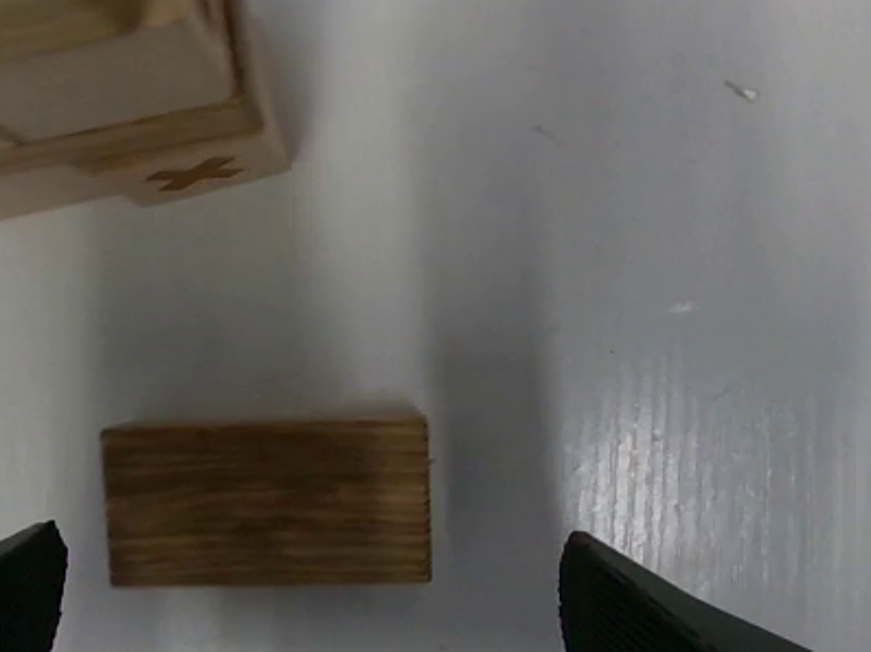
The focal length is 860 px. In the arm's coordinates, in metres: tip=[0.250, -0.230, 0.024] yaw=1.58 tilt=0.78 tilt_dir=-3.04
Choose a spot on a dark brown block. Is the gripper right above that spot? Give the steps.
Dark brown block: pixel (312, 501)
Where the gripper would land: (311, 542)
Gap right in the picture ~ 0.000 m
Gap up in the picture ~ 0.007 m
Picture right, in the arm's axes = (cos(yaw), sin(yaw)) = (cos(1.58), sin(1.58)) = (-0.009, 1.000)
Picture up, in the arm's axes = (-sin(yaw), cos(yaw)) = (-1.000, -0.009)
Move = gap right * picture right + gap up * picture up = 0.000 * (-0.009, 1.000) + 0.007 * (-1.000, -0.009) = (-0.007, 0.000) m
New position = tip + move = (0.250, -0.230) + (-0.007, 0.000) = (0.243, -0.230) m
Length of the move = sqrt((-0.007)**2 + 0.000**2) = 0.007 m
Lined up (within 0.02 m)? 0.007 < 0.02, so yes
